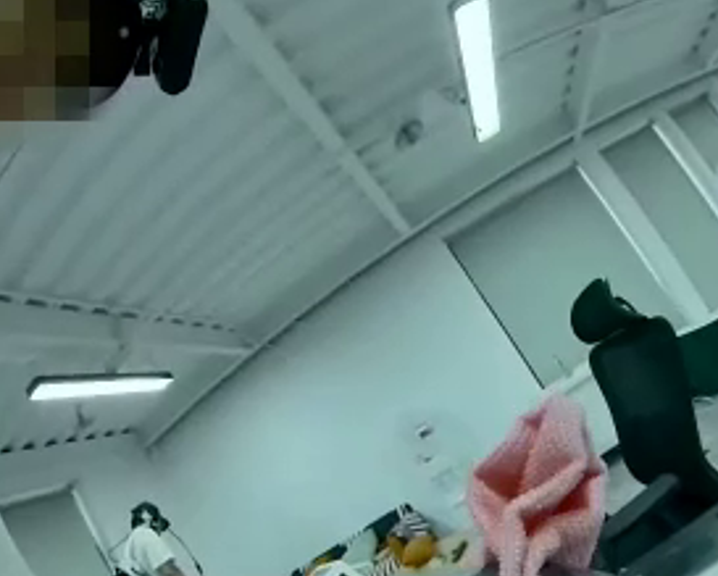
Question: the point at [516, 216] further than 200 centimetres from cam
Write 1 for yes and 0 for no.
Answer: 1

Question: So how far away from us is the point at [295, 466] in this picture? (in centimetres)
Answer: About 385.0 centimetres from the camera.

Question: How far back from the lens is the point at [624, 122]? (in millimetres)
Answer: About 3608 millimetres from the camera.

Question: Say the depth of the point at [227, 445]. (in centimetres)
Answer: It's about 418.4 centimetres away.

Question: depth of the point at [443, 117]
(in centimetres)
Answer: About 294.9 centimetres.

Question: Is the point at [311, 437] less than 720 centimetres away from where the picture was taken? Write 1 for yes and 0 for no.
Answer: 1

